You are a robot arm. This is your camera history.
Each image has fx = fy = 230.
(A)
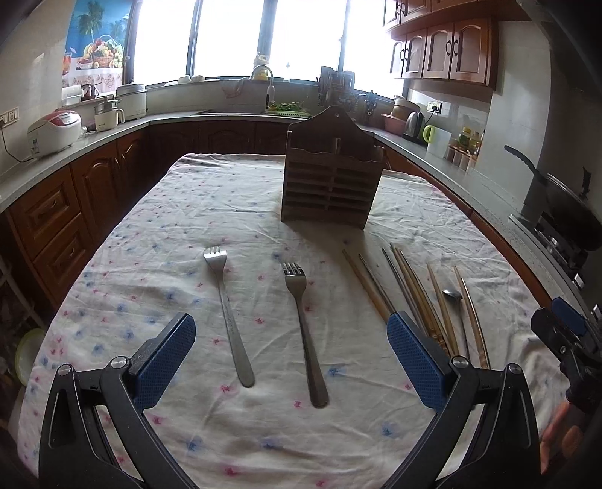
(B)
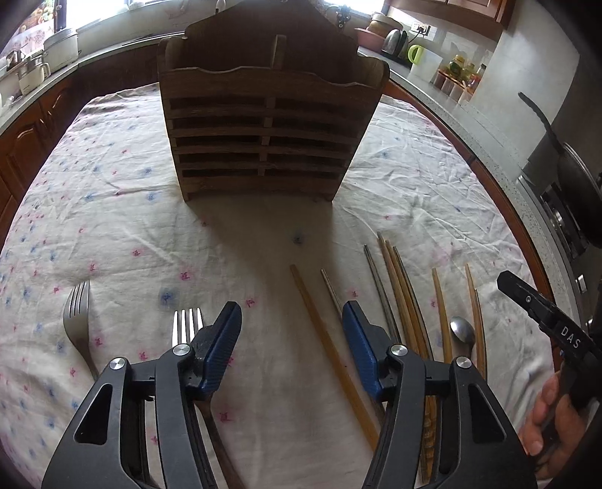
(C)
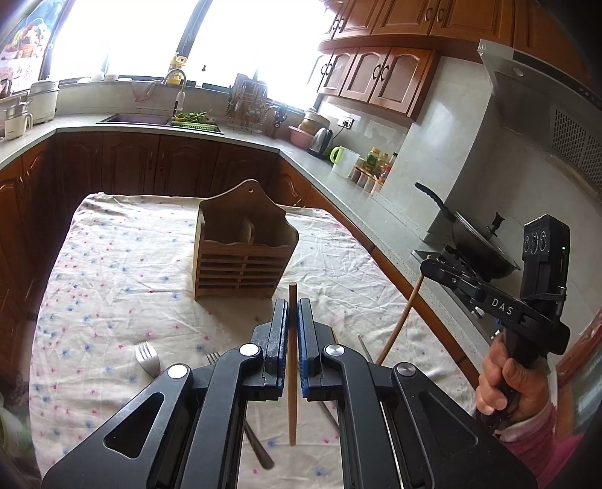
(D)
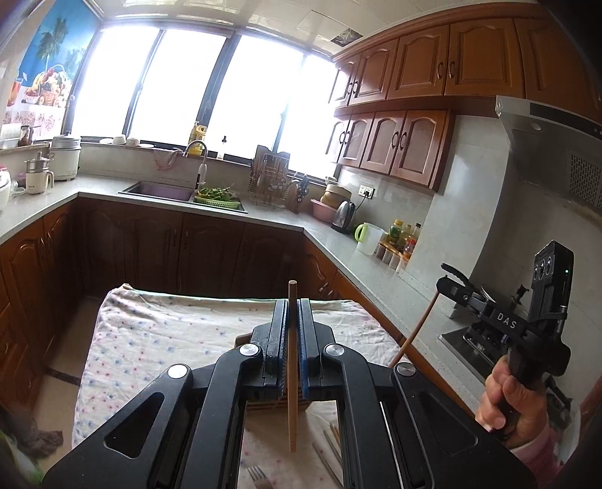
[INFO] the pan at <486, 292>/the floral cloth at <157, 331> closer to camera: The floral cloth.
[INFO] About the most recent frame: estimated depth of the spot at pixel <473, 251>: 0.725 m.
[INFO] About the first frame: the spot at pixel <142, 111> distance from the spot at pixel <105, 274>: 1.810 m.
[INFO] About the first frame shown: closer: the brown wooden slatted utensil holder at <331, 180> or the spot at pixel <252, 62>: The brown wooden slatted utensil holder at <331, 180>.
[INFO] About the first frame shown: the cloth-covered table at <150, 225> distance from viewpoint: 0.320 m.
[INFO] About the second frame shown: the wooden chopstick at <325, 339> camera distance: 0.149 m.
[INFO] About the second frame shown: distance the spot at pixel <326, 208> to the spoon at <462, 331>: 0.180 m.
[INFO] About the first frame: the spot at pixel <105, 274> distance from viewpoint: 0.228 m.
